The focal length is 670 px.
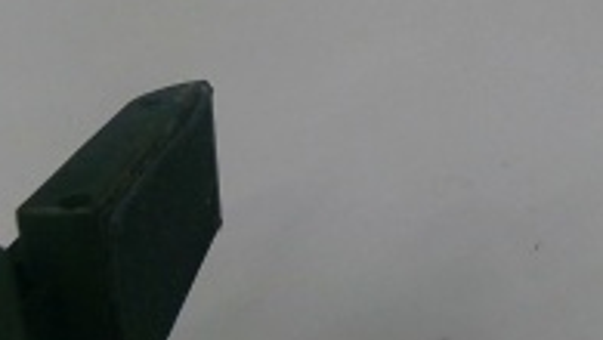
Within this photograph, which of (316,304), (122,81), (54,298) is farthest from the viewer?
(122,81)

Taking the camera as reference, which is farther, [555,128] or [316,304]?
[555,128]

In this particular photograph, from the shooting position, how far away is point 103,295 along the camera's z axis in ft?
0.241

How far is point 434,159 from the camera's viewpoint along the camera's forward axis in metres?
0.179

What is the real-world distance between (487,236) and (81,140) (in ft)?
0.356

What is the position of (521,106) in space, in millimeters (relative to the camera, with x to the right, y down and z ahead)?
(64, -18, 190)

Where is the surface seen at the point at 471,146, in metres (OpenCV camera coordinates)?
(0.047, -0.006, 0.182)

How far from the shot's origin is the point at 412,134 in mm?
185

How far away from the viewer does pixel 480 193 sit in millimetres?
173

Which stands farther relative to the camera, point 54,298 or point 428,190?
point 428,190

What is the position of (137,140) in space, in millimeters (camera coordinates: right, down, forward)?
(-20, -4, 85)

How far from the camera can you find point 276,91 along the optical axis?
196mm

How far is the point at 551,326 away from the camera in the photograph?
0.494 ft

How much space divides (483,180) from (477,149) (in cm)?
1.0

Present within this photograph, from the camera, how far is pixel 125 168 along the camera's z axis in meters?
0.078

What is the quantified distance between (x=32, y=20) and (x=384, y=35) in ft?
0.363

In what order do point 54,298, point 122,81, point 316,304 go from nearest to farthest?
point 54,298, point 316,304, point 122,81

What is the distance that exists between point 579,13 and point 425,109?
0.073 m

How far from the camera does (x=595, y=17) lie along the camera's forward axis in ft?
0.702

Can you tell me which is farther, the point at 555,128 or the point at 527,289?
the point at 555,128

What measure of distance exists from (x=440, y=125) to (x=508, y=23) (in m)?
0.053

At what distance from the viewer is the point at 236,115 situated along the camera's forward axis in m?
0.191
